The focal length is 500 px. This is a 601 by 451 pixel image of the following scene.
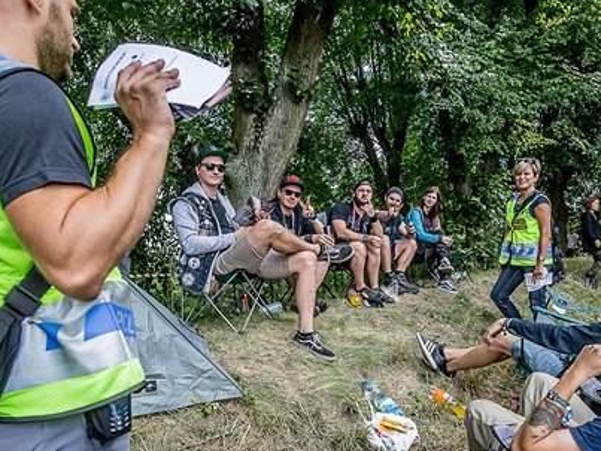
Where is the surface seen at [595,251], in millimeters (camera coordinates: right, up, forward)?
(5753, -508, 9555)

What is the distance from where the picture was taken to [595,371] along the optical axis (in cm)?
239

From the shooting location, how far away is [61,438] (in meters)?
1.06

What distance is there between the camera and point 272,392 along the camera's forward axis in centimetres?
363

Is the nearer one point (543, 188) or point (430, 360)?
point (430, 360)

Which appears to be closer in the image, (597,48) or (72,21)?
(72,21)

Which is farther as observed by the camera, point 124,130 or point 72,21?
point 124,130

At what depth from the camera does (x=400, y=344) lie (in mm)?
4875

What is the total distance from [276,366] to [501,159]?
9.91 meters

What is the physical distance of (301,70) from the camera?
20.7ft

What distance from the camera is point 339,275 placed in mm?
8083

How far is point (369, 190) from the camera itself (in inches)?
270

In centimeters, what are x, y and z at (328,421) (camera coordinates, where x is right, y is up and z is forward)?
(20, -138, 356)

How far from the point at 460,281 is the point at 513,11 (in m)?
6.95

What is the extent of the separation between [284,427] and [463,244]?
737 centimetres

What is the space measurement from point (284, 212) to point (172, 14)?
3374 mm

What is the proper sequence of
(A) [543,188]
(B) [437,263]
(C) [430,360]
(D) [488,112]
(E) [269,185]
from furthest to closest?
(A) [543,188] > (D) [488,112] > (B) [437,263] > (E) [269,185] > (C) [430,360]

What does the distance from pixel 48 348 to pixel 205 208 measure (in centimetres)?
374

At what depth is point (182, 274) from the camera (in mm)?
4575

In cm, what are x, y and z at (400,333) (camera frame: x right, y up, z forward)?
(109, -117, 542)

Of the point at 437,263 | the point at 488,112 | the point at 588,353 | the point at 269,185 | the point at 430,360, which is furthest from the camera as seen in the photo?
the point at 488,112

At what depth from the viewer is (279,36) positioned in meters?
11.4

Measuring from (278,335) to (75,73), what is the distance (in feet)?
15.1
